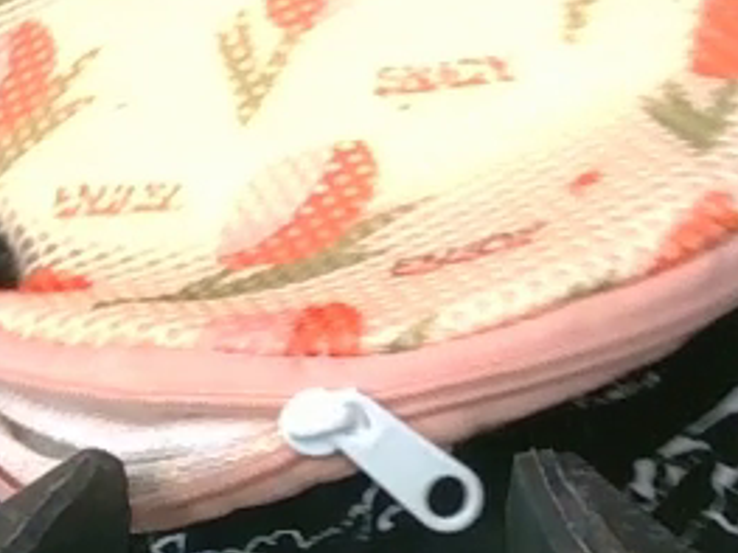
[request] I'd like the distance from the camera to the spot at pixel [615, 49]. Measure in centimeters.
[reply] Close to 18.2 centimeters.
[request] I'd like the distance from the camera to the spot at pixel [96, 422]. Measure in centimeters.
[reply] Close to 16.3 centimeters.
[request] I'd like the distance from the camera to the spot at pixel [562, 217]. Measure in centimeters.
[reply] Close to 16.0 centimeters.
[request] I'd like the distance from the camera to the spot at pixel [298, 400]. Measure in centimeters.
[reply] Close to 14.7 centimeters.
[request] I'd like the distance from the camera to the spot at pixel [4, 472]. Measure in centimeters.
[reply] Close to 17.4 centimeters.
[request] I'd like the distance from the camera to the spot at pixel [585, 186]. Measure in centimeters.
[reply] Close to 16.4 centimeters.
